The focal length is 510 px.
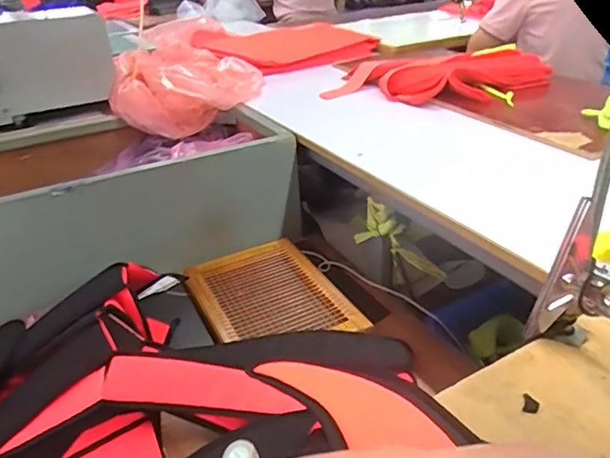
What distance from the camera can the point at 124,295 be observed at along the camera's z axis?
2.450 ft

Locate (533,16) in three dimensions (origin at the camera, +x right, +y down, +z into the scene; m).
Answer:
(0.677, -0.631, 1.503)

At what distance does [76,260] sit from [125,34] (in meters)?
1.033

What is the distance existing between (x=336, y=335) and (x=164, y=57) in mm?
987

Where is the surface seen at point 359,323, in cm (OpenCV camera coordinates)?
(9.2, 15.8, 84.6)

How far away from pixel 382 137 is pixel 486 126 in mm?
239

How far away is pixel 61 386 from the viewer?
68.1 centimetres

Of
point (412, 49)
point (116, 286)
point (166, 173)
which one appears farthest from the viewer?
point (412, 49)

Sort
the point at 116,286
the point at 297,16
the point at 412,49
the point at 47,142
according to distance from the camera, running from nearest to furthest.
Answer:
the point at 116,286, the point at 47,142, the point at 412,49, the point at 297,16

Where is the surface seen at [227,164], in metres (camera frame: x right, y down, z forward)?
(-0.147, -0.123, 0.966)

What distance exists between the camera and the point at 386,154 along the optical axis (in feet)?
4.066

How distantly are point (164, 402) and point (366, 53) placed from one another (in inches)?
51.50

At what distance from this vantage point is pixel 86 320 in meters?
0.725

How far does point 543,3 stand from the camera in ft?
4.869

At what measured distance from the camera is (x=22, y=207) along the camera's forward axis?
830 millimetres

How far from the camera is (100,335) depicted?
0.705m

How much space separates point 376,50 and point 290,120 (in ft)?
1.739

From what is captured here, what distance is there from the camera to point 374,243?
1059 mm

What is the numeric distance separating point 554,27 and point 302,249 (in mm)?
1047

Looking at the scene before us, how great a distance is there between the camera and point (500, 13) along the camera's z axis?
5.058ft

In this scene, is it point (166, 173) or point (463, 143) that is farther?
point (463, 143)

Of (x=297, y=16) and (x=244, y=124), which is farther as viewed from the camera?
(x=297, y=16)

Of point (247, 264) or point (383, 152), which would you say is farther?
point (383, 152)
